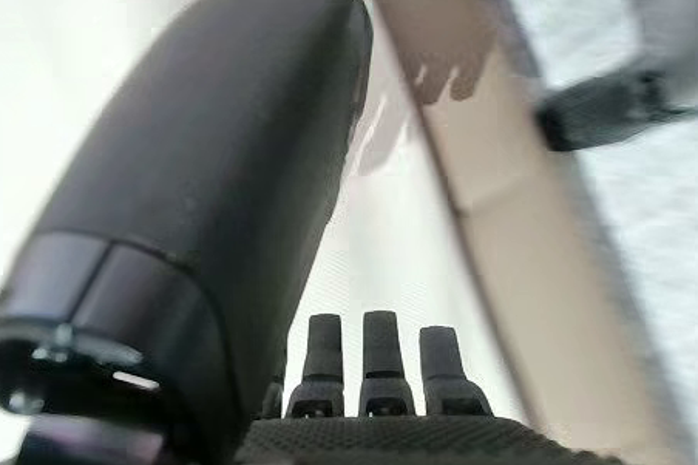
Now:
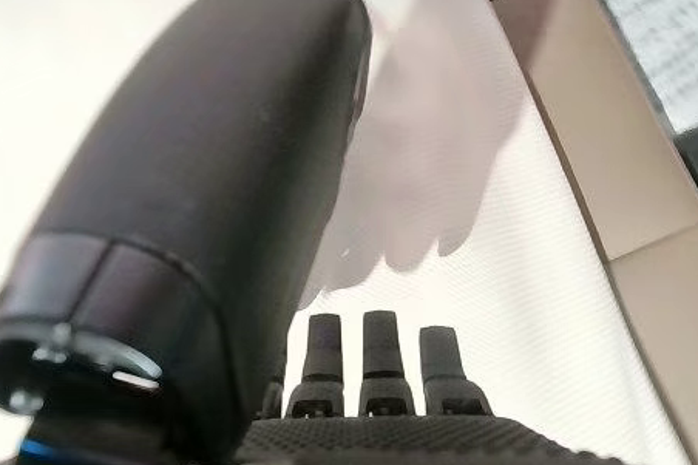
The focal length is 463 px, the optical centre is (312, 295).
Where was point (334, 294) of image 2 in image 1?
hidden
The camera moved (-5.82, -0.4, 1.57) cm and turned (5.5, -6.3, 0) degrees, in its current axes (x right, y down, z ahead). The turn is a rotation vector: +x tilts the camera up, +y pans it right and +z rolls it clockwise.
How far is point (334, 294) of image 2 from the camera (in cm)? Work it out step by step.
In image 1: hidden, so can't triangulate
Estimated depth ≈ 23.1 cm
